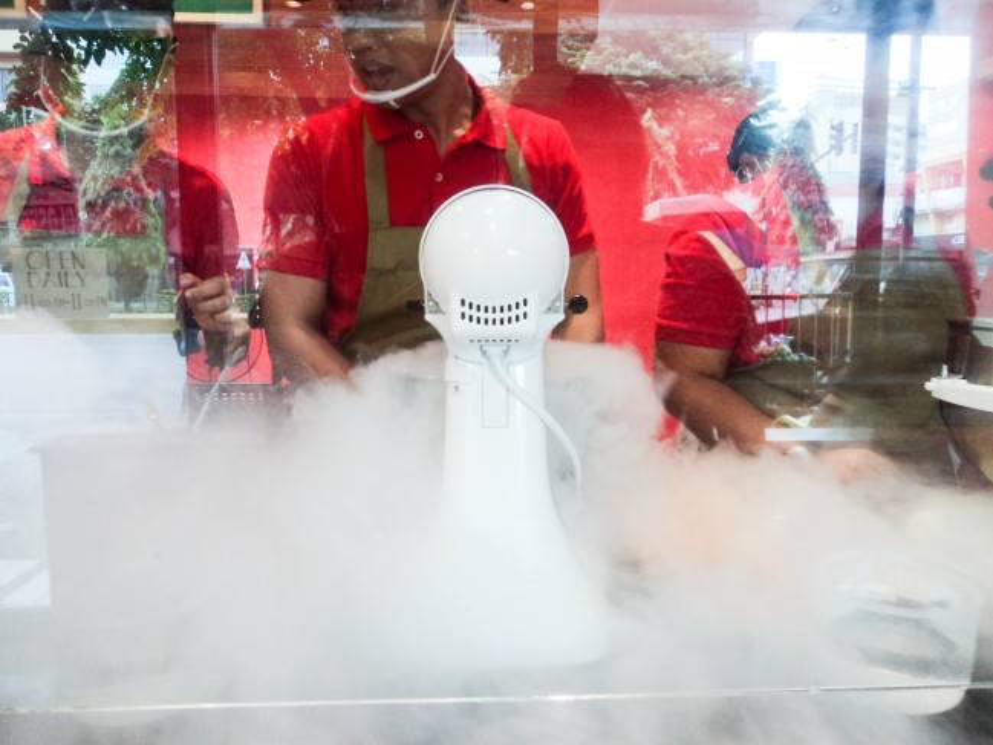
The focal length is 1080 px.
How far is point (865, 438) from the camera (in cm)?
180.1
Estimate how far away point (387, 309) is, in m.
1.58
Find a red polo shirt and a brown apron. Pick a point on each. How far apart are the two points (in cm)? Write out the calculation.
Red polo shirt: pixel (412, 185), depth ~ 153.7 cm
Brown apron: pixel (397, 265), depth ~ 156.2 cm
Offset in the image plane ~ 11.3 cm
Depth offset = 156.2 - 153.7 = 2.5 cm
Total distance = sqrt(offset in the image plane**2 + depth offset**2) = sqrt(11.3**2 + 2.5**2) = 11.6 cm
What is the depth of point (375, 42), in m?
1.55
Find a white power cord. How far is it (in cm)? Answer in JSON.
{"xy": [533, 406], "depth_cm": 115.6}
